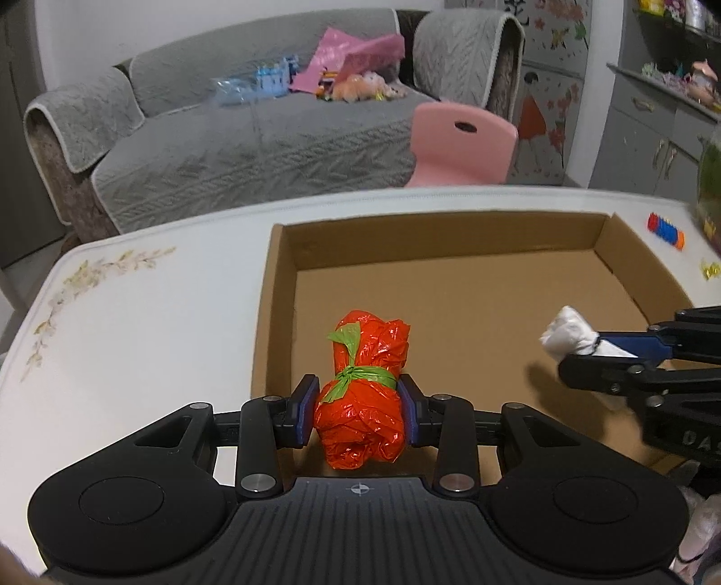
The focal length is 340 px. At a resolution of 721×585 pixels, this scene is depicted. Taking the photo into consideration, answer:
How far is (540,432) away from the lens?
8.1cm

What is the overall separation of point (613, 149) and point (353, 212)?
1.271 metres

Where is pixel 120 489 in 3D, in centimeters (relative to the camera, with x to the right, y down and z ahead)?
(-4.8, 3.6, 4.8)

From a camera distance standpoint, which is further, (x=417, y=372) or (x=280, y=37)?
(x=280, y=37)

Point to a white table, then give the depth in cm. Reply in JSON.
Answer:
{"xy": [135, 324], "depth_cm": 23.8}

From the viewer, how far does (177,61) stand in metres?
0.927

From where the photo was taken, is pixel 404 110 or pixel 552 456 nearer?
pixel 552 456

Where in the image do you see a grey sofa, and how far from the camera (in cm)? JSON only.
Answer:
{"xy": [271, 135], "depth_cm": 80.6}

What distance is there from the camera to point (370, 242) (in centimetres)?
25.5

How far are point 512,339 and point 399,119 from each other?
80.5 centimetres

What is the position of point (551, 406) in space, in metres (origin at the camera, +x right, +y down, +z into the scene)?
(0.121, 0.062, 0.182)

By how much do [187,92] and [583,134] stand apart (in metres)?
1.636

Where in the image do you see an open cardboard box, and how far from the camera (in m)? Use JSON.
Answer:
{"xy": [442, 234], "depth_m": 0.256}

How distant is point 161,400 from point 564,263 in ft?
1.141

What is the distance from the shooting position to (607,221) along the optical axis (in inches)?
10.36

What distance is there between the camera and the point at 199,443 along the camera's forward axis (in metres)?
0.074

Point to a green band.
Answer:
(372, 374)

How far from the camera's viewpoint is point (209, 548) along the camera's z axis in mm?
41

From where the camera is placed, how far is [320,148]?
2.758 feet

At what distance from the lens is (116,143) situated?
2.845 feet

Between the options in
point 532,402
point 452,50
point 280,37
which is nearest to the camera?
point 532,402

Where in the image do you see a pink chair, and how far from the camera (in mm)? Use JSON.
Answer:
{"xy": [460, 144], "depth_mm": 704}
